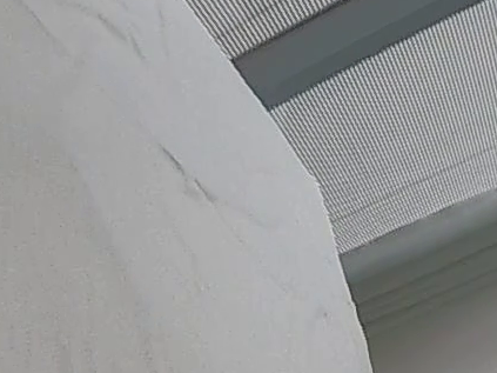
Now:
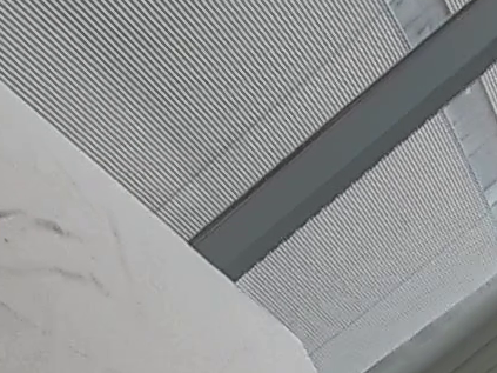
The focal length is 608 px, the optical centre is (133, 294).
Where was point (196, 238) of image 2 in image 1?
[233, 57]
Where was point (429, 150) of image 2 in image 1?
[487, 29]
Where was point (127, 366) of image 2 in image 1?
[150, 134]
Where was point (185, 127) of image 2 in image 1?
out of view
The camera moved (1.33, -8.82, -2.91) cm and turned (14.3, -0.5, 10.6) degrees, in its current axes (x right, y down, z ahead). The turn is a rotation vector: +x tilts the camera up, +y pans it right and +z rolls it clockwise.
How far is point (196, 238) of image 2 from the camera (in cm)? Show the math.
In image 1: (233, 57)
Lens distortion: too large to triangulate
Depth ≈ 158.7 cm
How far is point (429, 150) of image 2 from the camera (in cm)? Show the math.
In image 1: (487, 29)
Lens distortion: too large to triangulate
Depth ≈ 146.9 cm
